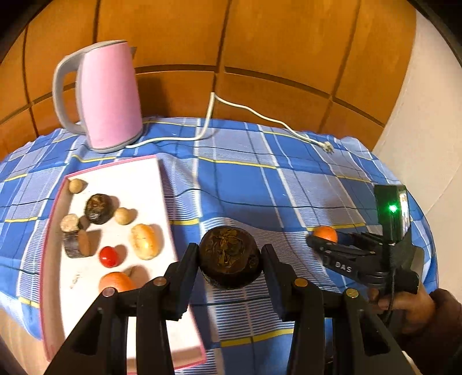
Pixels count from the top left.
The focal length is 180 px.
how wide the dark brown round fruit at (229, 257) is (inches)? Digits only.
1.5
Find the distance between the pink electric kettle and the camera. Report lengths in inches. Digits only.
9.4
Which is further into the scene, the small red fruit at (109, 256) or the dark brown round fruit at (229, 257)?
small red fruit
